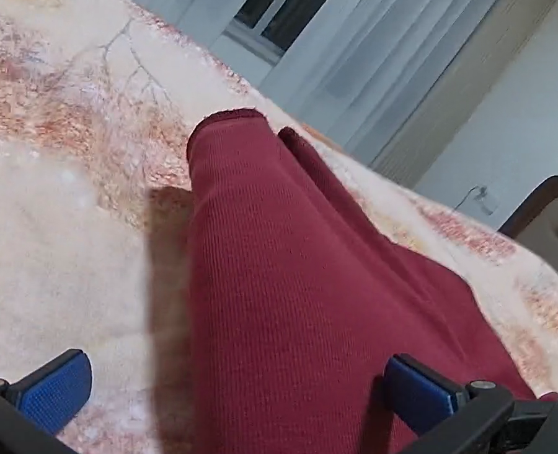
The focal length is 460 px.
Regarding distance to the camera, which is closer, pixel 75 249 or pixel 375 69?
pixel 75 249

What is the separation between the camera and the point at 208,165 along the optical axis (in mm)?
216

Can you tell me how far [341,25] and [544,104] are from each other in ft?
4.160

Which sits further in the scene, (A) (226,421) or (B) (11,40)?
(B) (11,40)

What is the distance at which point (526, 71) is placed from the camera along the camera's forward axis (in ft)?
8.243

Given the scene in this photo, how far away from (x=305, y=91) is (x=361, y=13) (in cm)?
57.4

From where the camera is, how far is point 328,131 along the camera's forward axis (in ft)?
9.044

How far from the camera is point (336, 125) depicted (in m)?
2.749

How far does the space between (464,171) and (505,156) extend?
307mm

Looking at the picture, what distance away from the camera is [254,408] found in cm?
12.7

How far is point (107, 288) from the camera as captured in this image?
0.178 meters

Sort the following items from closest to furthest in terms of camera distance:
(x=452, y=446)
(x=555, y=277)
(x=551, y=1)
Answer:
1. (x=452, y=446)
2. (x=555, y=277)
3. (x=551, y=1)

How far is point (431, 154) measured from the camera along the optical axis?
2908 mm

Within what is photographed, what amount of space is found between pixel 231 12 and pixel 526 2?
1926mm

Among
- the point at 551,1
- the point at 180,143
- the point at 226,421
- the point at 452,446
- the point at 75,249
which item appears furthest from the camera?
the point at 551,1

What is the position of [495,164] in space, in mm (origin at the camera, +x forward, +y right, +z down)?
(2454, 1264, -370)

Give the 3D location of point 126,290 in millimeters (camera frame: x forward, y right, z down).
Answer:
(187, -65, 27)

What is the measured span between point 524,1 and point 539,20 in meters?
0.182

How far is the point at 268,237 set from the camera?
17.5 cm

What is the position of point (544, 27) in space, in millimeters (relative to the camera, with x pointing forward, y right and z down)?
(2487, 1788, -1326)

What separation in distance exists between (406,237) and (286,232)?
43.2cm

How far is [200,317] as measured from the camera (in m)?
0.154
